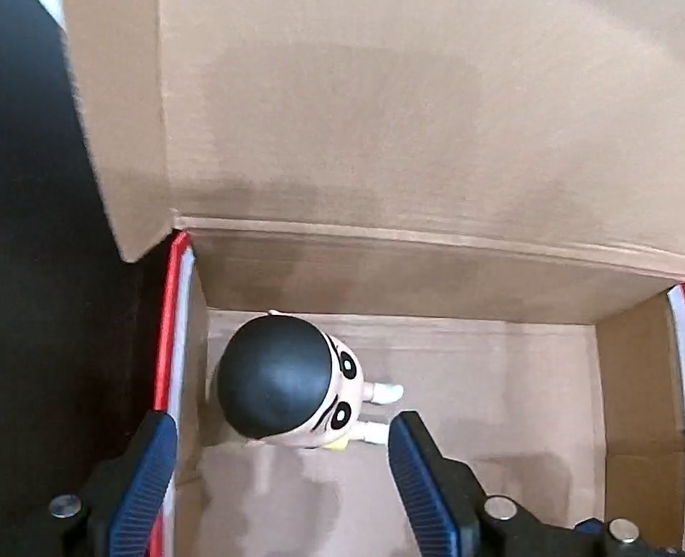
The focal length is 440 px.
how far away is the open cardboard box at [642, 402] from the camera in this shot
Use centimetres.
It's roughly 26.1 cm from the lens.
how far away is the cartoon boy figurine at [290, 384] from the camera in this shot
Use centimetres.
It's roughly 18.2 cm from the lens.
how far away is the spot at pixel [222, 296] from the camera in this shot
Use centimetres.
It's roughly 24.9 cm from the lens.
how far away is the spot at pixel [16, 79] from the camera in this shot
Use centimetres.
It's roughly 11.5 cm from the lens.
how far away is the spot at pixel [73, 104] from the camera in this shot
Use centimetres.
It's roughly 15.0 cm from the lens.
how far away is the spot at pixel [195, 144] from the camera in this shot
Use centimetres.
It's roughly 14.7 cm from the lens.
